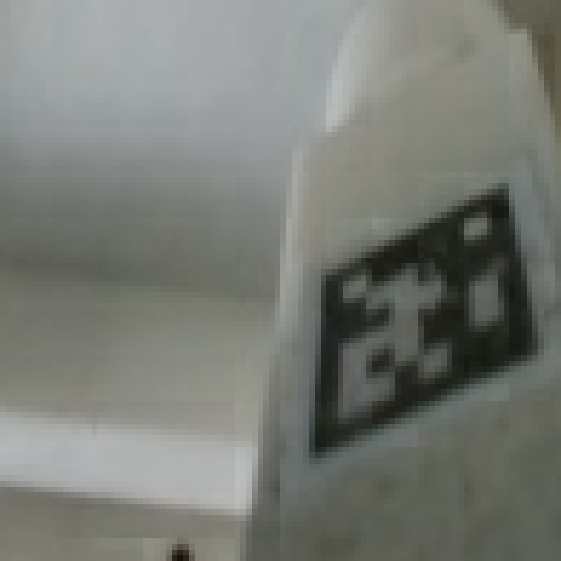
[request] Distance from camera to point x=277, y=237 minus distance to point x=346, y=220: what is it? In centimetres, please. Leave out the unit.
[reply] 5.3
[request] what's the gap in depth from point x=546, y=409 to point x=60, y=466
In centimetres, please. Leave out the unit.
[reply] 6.4
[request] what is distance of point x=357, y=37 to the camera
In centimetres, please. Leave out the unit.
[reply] 13.9
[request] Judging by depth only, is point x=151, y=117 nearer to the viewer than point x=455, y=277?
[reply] no
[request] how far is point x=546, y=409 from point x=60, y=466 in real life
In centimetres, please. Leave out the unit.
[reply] 8.4
